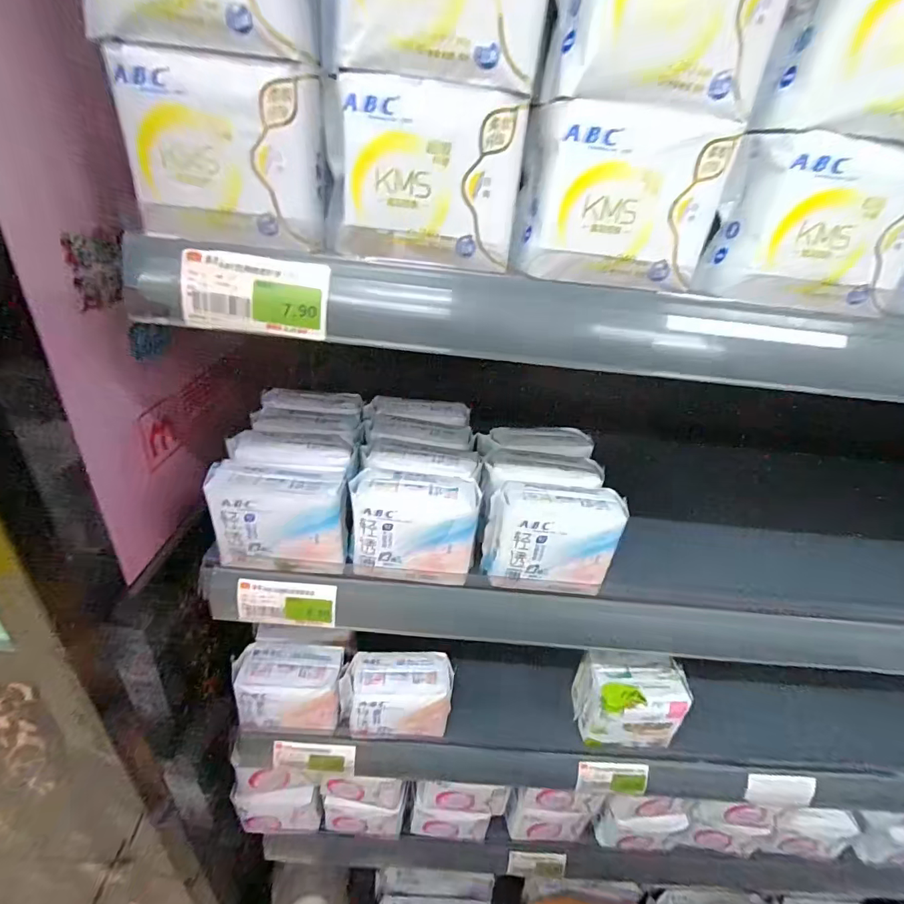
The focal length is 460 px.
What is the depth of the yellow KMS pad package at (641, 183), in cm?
26.3
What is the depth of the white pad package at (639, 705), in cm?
53.5
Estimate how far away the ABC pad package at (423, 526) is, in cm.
38.1
